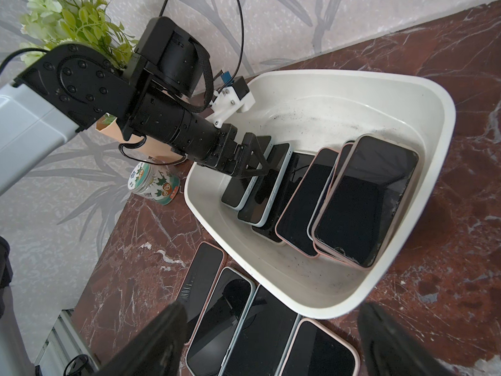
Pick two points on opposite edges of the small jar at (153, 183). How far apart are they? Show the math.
Real size: about 7.8 cm
Edge pixels: (148, 198), (160, 166)
Size in pixels = sqrt((160 - 148)^2 + (198 - 166)^2) = 34 px
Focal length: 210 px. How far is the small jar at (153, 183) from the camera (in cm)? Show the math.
Depth = focal length * real size / size in pixels = 210 * 7.8 / 34 = 48.2 cm
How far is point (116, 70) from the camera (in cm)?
21.8
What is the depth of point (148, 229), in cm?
54.9
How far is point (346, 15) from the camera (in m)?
0.42
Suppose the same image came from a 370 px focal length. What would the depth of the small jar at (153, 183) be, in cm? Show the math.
Depth = focal length * real size / size in pixels = 370 * 7.8 / 34 = 84.9 cm
